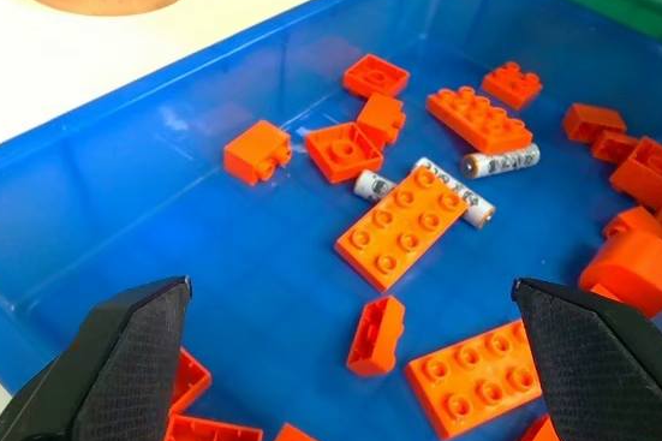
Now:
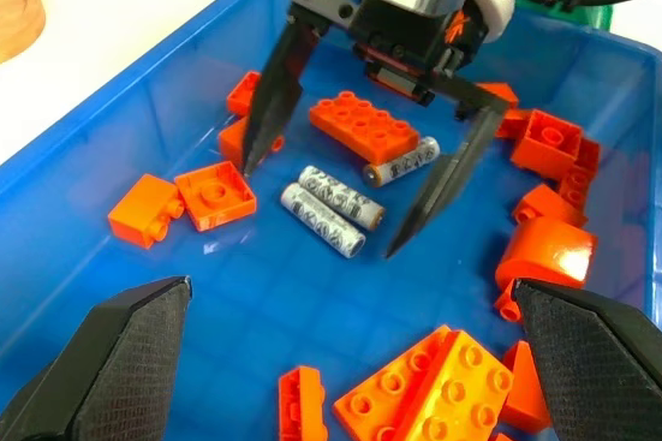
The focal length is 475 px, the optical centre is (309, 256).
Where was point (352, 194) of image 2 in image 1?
[450, 179]
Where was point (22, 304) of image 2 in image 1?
[137, 205]
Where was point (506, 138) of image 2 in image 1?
[607, 161]
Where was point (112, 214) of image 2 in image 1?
[228, 147]
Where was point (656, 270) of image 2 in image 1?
out of view
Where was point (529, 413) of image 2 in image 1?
hidden
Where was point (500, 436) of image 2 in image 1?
hidden
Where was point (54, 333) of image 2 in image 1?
[157, 238]
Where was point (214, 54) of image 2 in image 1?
[345, 27]
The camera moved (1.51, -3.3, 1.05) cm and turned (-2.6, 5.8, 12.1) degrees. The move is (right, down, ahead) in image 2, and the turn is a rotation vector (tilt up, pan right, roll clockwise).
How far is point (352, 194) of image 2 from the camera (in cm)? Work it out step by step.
In image 1: (450, 179)
Lens distortion: small
With the camera's turn undone = (450, 179) rotated by (2.6, -5.8, -12.1) degrees = (379, 136)
Disparity in y = 136 − 194 = -58 px
Pixels from centre = 136 − 256 = -120 px
Depth = (focal length × move down − pixels from centre × move ahead) / disparity = (475 × (-3.3) − (-120) × 1.05) / (-58) = (-1567.5 − (-126)) / (-58) = -1441.5 / (-58) = 24.9 cm
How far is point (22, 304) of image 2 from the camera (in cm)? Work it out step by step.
In image 1: (137, 205)
Lens distortion: small
With the camera's turn undone = (137, 205) rotated by (2.6, -5.8, -12.1) degrees = (70, 225)
Disparity in y = 225 − 304 = -79 px
Pixels from centre = 225 − 256 = -31 px
Depth = (focal length × move down − pixels from centre × move ahead) / disparity = (475 × (-3.3) − (-31) × 1.05) / (-79) = (-1567.5 − (-32.55)) / (-79) = -1534.95 / (-79) = 19.4 cm
